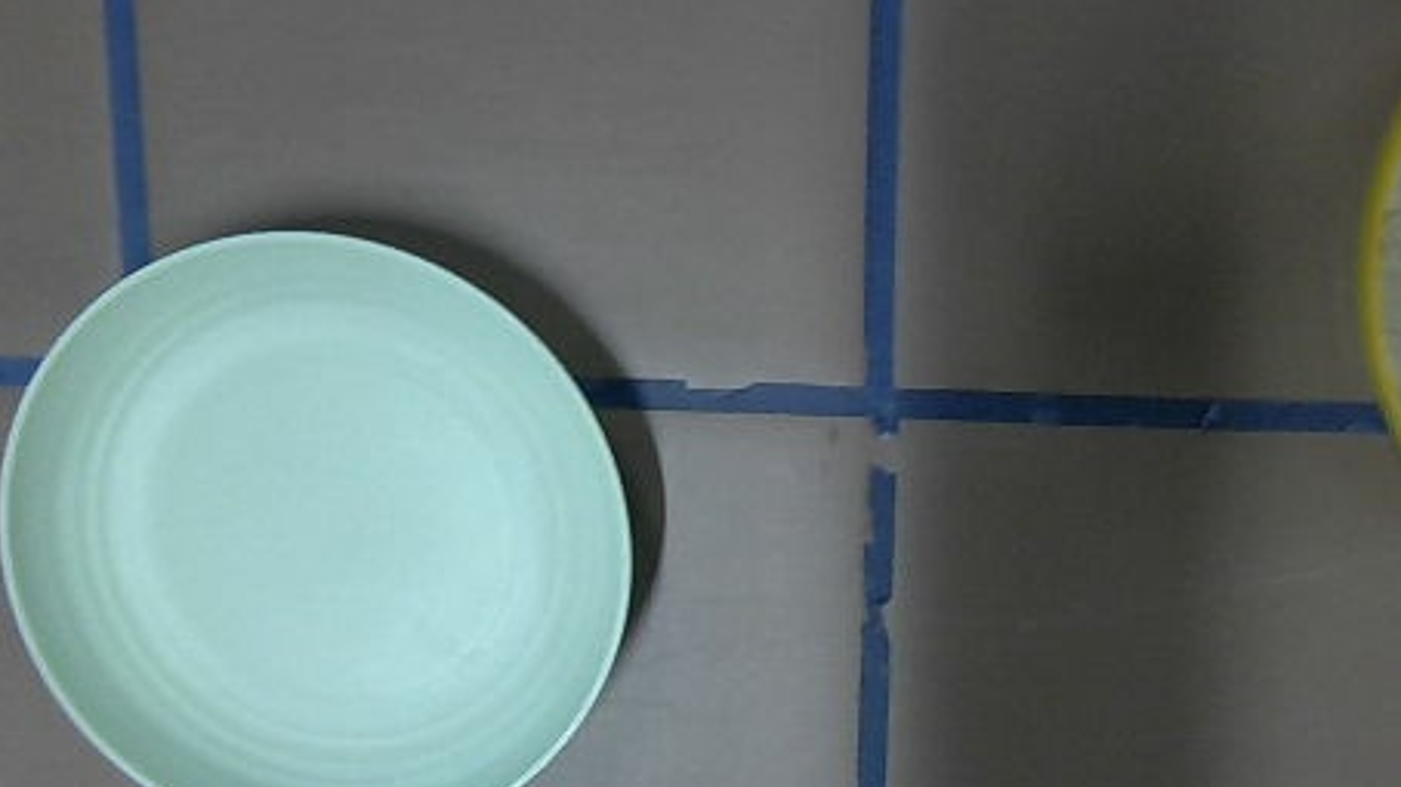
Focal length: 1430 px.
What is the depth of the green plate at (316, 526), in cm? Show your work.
Real span ≈ 19.9 cm
Edges: (1, 540), (627, 540)
Span in pixels = 627 - 1 = 626 px
Distance from the camera = focal length · real span / span in pixels = 1430 · 19.9 / 626 = 45.5 cm
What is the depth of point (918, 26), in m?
0.45
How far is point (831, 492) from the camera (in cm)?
47.1
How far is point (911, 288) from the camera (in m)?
0.46
